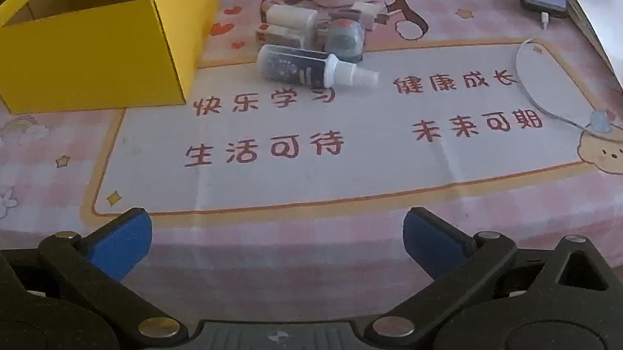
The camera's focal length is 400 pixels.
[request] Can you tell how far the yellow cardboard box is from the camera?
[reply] Estimated at 32.9 cm.
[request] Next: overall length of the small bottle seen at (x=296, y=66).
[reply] around 11.7 cm
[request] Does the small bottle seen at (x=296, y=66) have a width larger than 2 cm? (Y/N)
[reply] Y.
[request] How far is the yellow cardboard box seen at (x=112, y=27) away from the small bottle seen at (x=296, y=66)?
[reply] Roughly 17.4 cm in a straight line.
